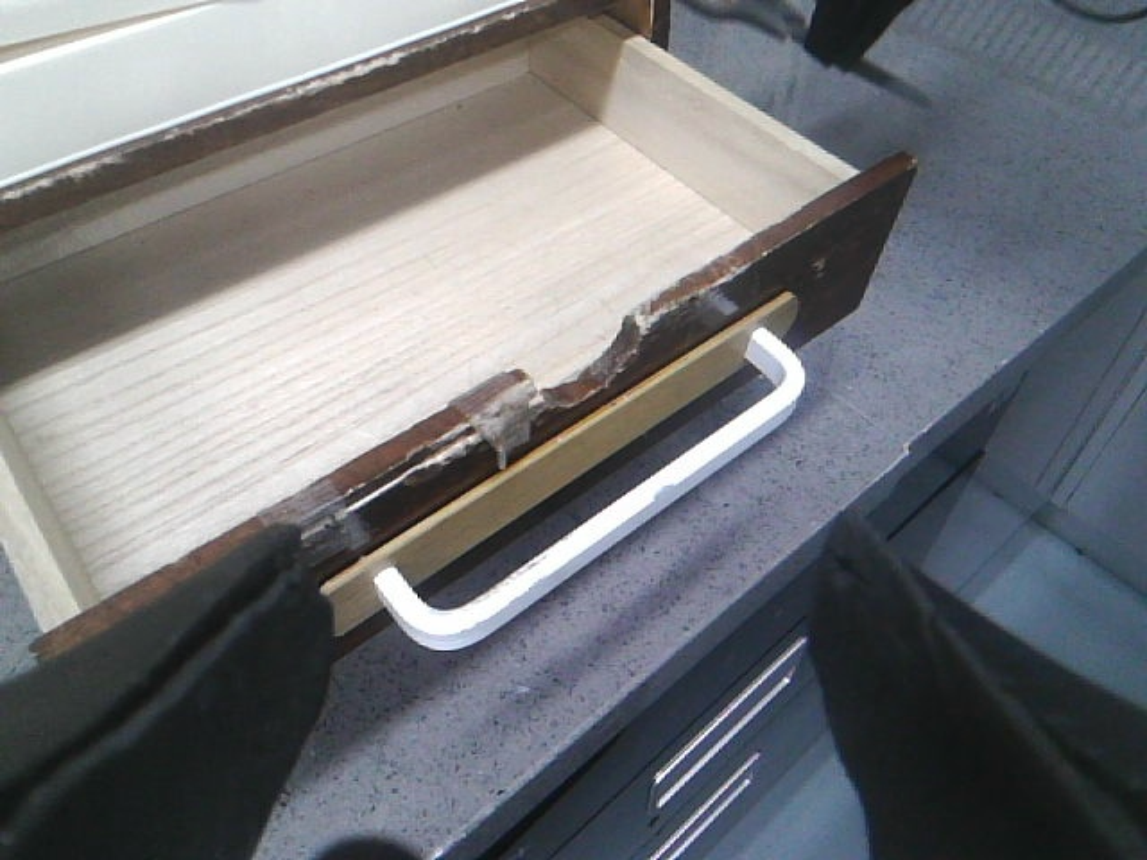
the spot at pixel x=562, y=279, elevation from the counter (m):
0.12
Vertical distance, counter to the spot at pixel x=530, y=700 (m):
0.00
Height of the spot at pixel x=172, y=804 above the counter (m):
0.30
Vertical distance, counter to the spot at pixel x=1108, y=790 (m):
0.31
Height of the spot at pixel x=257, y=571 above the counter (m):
0.30
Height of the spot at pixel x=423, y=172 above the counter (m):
0.12
